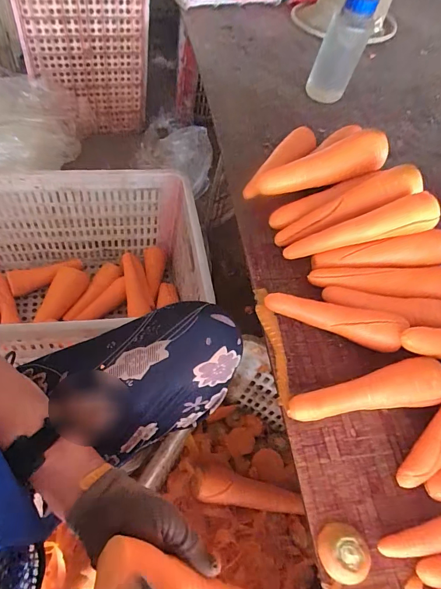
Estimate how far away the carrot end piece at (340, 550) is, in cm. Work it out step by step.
Edge pixels: (343, 523), (343, 585)
Real size ≈ 6.7 cm
Size in the image = 585 - 523 = 62 px
Focal length ≈ 360 px
Depth = focal length × real size / size in the image = 360 × 6.7 / 62 = 38.9 cm
